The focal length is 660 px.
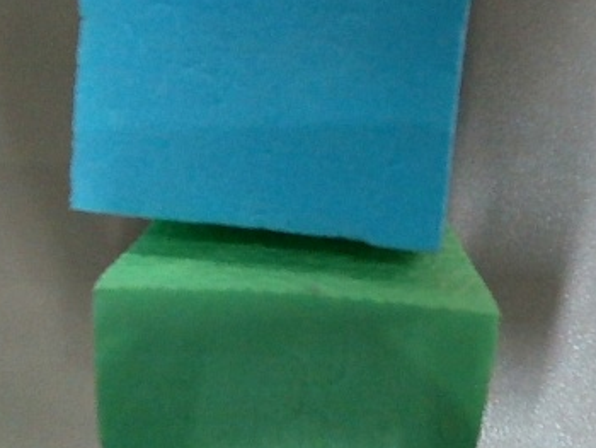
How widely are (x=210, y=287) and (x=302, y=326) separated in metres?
0.014

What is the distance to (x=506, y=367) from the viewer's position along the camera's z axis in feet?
0.527

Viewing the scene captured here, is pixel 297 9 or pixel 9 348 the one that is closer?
pixel 297 9

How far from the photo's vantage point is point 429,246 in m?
0.099

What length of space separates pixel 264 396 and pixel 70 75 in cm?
10.8

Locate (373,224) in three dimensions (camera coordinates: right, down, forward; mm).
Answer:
(12, 0, 100)

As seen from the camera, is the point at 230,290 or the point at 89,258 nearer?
the point at 230,290

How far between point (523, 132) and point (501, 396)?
65 mm

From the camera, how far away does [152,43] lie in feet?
0.338

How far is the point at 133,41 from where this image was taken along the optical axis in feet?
0.340

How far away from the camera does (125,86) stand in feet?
0.344

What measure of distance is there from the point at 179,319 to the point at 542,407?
10.5 cm

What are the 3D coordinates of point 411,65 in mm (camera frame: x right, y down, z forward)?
(17, -24, 96)

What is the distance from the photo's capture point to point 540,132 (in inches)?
5.92

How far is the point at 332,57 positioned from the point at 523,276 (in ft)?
0.280

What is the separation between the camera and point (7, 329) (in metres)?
0.184

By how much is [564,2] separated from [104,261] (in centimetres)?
13.0

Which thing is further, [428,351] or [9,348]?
[9,348]

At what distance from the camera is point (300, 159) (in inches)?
3.97

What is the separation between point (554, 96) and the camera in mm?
148

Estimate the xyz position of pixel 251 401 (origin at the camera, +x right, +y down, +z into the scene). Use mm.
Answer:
(-7, 26, 99)
